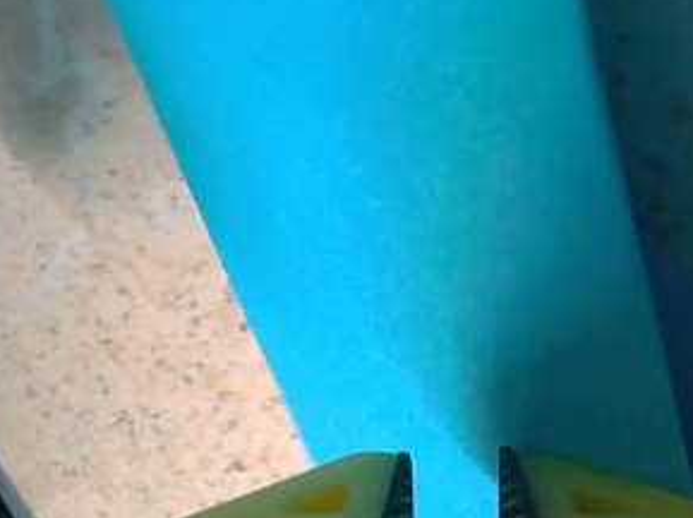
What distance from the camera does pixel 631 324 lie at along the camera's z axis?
0.250 ft

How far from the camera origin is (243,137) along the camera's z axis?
108 mm

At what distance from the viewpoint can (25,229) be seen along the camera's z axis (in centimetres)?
25.8

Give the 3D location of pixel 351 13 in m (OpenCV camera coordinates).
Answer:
(0.000, -0.022, 0.084)

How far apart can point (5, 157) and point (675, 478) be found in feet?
0.693

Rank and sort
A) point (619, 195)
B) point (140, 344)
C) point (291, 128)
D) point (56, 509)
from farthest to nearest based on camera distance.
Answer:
point (56, 509), point (140, 344), point (291, 128), point (619, 195)

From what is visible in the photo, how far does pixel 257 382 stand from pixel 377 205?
95mm

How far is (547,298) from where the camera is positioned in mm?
81

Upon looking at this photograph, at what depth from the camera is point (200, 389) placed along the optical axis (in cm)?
20.3

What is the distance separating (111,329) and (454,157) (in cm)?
16.6

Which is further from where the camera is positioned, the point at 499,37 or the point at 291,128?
the point at 291,128

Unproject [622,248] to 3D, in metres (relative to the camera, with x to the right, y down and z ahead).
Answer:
(0.022, -0.001, 0.073)

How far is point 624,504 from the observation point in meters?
0.077

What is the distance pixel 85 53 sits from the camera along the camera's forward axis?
0.191 metres

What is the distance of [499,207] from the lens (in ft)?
0.264

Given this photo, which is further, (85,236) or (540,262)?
(85,236)

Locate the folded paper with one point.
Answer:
(394,214)

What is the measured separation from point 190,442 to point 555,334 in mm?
148
